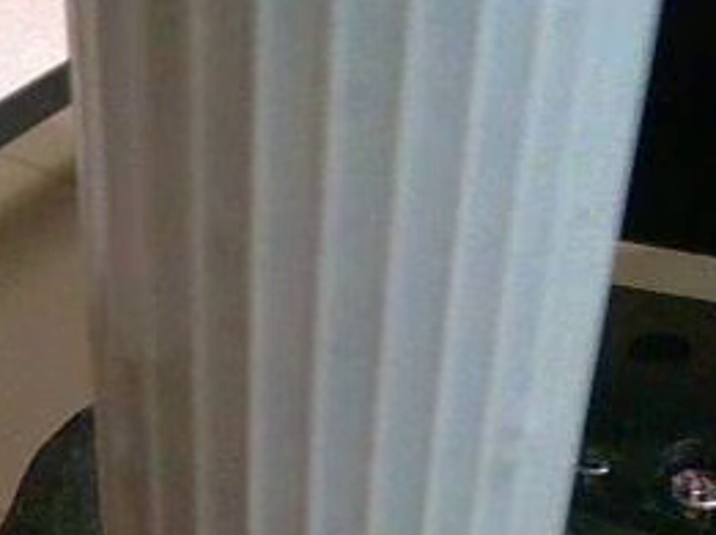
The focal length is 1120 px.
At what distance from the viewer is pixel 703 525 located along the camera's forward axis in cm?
11.6

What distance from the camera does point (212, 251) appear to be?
5.3 centimetres

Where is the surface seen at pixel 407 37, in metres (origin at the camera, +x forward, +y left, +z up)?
(0.050, -0.002, 0.010)

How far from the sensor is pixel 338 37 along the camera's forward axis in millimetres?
49

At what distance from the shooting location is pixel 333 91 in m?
0.050

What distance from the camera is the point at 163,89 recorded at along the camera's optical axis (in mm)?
51

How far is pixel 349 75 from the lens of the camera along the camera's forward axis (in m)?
0.050

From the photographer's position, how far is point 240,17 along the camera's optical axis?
0.162ft

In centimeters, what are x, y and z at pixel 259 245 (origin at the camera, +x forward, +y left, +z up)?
(5.3, 0.5, 0.1)

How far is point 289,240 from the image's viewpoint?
0.173 feet

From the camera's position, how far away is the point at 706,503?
116 millimetres
